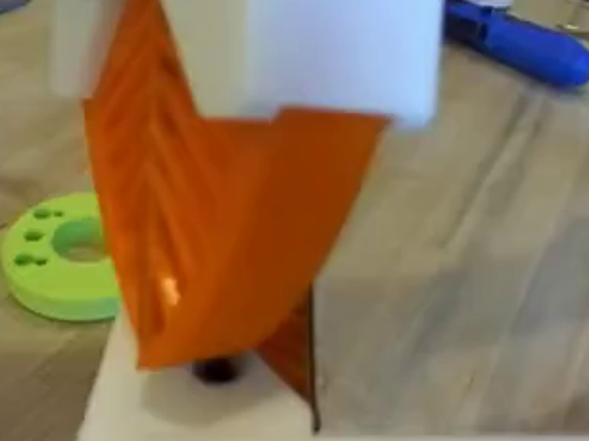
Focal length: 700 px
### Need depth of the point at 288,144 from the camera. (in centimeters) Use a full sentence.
From the lens, the point at 288,144 is about 10.7 cm away.

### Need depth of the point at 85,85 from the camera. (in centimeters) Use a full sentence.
From the lens, the point at 85,85 is about 16.4 cm away.

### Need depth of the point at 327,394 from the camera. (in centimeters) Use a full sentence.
From the lens, the point at 327,394 is about 35.0 cm away.

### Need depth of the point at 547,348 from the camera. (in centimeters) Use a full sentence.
From the lens, the point at 547,348 is about 39.3 cm away.

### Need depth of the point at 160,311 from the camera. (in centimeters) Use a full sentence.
From the lens, the point at 160,311 is about 12.6 cm away.

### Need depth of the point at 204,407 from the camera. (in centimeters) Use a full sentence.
From the lens, the point at 204,407 is about 11.5 cm away.

